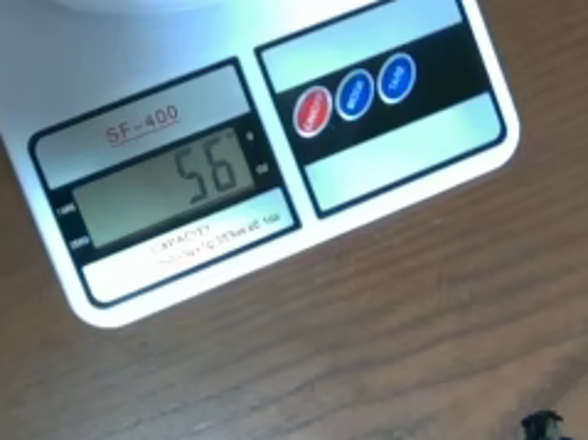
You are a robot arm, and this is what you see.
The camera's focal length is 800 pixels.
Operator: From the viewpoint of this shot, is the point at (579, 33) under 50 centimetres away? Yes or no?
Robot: Yes.
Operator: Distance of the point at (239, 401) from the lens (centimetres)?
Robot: 26.0
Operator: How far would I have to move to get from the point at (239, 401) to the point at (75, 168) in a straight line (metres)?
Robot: 0.092
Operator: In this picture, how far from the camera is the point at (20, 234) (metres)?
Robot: 0.245
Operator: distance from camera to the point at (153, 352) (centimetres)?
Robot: 25.4
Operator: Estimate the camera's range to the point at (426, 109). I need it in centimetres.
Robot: 26.1
